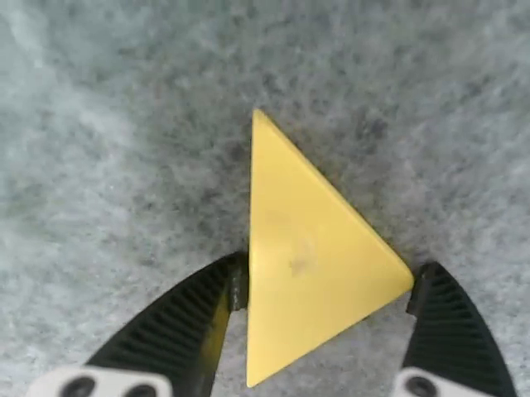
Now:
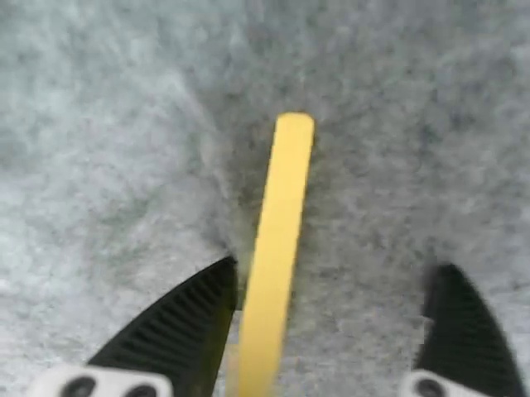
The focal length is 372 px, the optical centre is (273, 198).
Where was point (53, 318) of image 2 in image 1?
[7, 303]
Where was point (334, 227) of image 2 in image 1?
[211, 84]
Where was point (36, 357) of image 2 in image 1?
[18, 355]
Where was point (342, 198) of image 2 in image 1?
[198, 40]
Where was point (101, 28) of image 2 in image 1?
out of view
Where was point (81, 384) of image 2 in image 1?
on the gripper
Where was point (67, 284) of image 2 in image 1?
out of view
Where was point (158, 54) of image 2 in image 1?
out of view
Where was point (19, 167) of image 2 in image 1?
out of view
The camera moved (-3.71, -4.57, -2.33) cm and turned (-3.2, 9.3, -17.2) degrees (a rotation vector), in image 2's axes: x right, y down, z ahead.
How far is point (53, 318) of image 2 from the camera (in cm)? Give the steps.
Same point in image 1: (7, 303)
Lens distortion: small
Corrected for the turn = (7, 303) rotated by (3.2, -9.3, 17.2) degrees = (-114, 191)
Shift in x = -114 − 53 = -167 px
Pixels from centre = -114 − 273 = -387 px
Depth = (focal length × move right − pixels from centre × move ahead) ÷ shift = (372 × (-3.71) − (-387) × (-2.33)) ÷ (-167) = (-1380.12 − 901.71) ÷ (-167) = -2281.83 ÷ (-167) = 13.7 cm
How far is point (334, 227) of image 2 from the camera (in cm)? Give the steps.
Same point in image 1: (211, 84)
Lens distortion: small
Corrected for the turn = (211, 84) rotated by (3.2, -9.3, 17.2) degrees = (188, 33)
Shift in y = 33 − 227 = -194 px
Pixels from centre = 33 − 198 = -165 px
Depth = (focal length × move down − pixels from centre × move ahead) ÷ shift = (372 × (-4.57) − (-165) × (-2.33)) ÷ (-194) = (-1700.04 − 384.45) ÷ (-194) = -2084.49 ÷ (-194) = 10.7 cm
